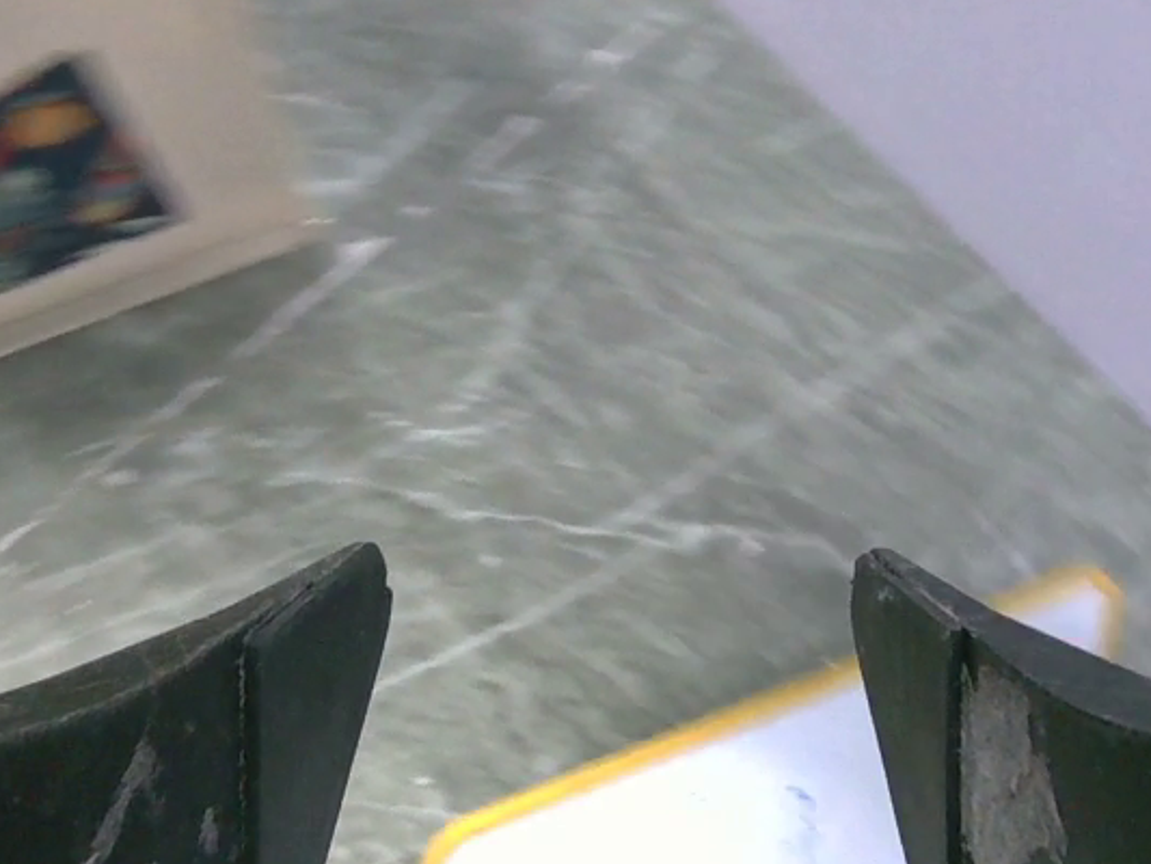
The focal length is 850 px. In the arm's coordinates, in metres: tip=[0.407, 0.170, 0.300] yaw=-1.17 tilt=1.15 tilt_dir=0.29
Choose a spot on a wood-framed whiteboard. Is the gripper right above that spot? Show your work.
Wood-framed whiteboard: at (728, 852)
Where the gripper would land: (505, 633)
Error right in the picture ≈ 0.079 m
Error up in the picture ≈ -0.085 m
Picture right, in the arm's axes = (cos(yaw), sin(yaw)) = (cos(-1.17), sin(-1.17)) = (0.390, -0.921)
Picture up, in the arm's axes = (-sin(yaw), cos(yaw)) = (0.921, 0.390)
Move = error right · picture right + error up · picture up = 0.079 · (0.390, -0.921) + (-0.085) · (0.921, 0.390) = (-0.047, -0.106) m
Goal = tip + move = (0.407, 0.170) + (-0.047, -0.106) = (0.360, 0.064) m
Length of the move = √((-0.047)² + (-0.106)²) = 0.116 m
Lined up (within 0.02 m)? 0.116 ≥ 0.02, so no
